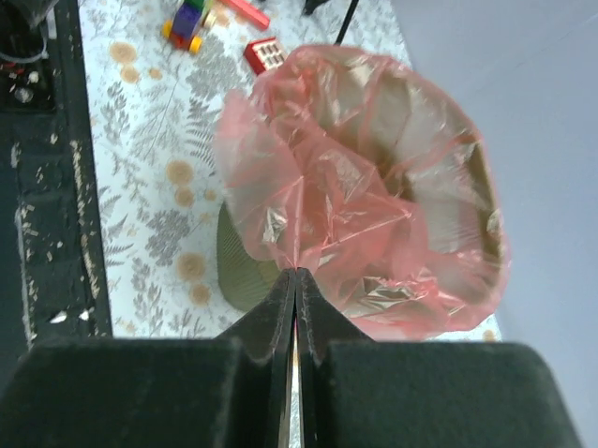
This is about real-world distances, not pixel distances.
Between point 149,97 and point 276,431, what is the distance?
0.609 meters

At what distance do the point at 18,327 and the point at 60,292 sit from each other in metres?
0.055

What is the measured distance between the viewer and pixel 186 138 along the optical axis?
0.586m

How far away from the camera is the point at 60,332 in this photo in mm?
443

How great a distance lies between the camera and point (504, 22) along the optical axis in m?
0.709

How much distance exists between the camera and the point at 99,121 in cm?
53.5

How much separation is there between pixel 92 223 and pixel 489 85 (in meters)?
0.768

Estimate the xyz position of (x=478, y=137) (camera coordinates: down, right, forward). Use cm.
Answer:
(-9.3, 19.2, 39.3)

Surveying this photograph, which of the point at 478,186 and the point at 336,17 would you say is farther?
the point at 336,17

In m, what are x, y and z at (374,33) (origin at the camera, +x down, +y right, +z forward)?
(-0.451, 0.179, 0.870)

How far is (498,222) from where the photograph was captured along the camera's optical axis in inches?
14.78

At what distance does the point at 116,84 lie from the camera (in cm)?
56.1

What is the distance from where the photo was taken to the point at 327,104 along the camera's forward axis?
1.161 feet

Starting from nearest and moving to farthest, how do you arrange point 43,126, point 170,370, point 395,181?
point 170,370 → point 395,181 → point 43,126

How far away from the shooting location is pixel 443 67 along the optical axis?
832 mm

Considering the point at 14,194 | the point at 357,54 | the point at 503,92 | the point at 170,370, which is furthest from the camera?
the point at 503,92

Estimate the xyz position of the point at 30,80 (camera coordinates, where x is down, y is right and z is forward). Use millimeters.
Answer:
(-198, -371, 505)

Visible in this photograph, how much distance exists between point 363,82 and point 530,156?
0.499 metres

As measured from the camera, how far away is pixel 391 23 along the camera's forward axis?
91.1cm

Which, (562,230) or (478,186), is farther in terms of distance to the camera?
(562,230)

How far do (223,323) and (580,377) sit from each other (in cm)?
64.6

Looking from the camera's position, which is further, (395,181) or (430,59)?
(430,59)

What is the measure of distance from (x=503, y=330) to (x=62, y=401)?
89.4 centimetres
